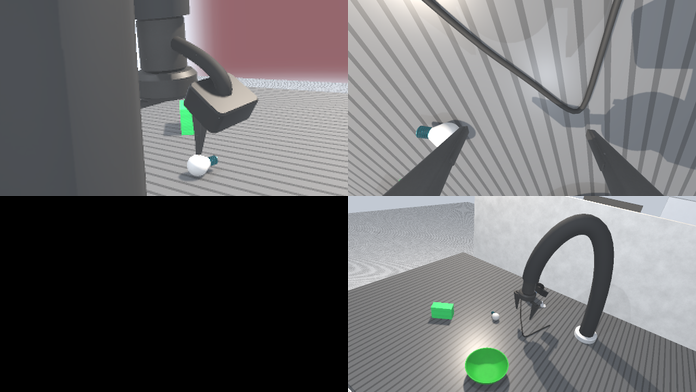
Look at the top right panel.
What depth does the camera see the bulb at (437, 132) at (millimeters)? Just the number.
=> 166
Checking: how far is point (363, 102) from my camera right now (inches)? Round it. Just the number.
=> 7
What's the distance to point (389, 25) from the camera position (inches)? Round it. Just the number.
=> 5
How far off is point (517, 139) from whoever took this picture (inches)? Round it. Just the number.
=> 8
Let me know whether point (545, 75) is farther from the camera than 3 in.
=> Yes
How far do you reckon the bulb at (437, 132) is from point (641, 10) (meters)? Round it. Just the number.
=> 0.21
